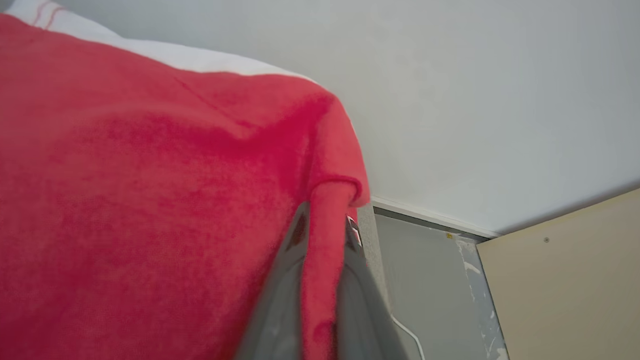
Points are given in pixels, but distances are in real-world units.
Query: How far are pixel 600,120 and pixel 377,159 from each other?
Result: ~35.7 centimetres
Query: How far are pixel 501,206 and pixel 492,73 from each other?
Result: ~38.1 centimetres
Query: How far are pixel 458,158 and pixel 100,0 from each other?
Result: ~54.9 centimetres
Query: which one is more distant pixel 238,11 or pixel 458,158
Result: Pixel 458,158
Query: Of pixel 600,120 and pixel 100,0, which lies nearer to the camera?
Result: Pixel 100,0
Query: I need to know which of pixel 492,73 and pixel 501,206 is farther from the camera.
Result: Pixel 501,206
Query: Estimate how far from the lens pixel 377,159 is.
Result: ~51.7 centimetres
